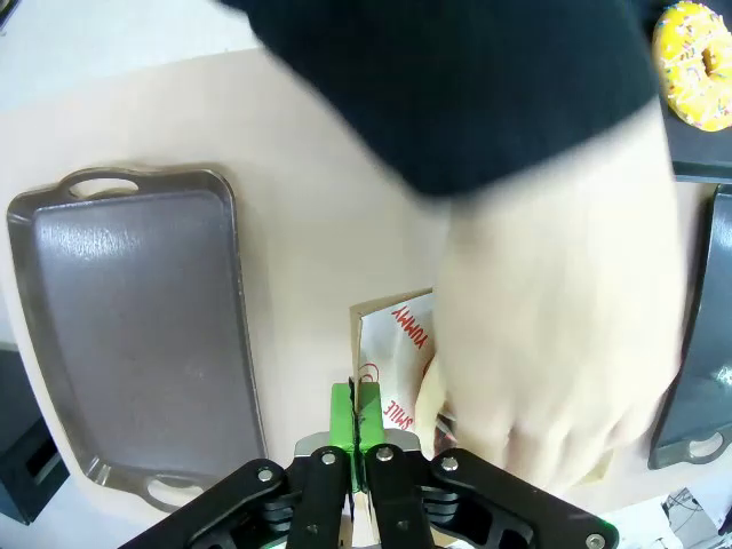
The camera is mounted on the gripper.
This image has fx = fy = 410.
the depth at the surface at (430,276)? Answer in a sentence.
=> Its depth is about 37.0 centimeters.
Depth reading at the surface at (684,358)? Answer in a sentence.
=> That's 38.4 centimeters.
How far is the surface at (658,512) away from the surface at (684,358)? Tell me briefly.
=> Best guess: 48.7 centimeters.
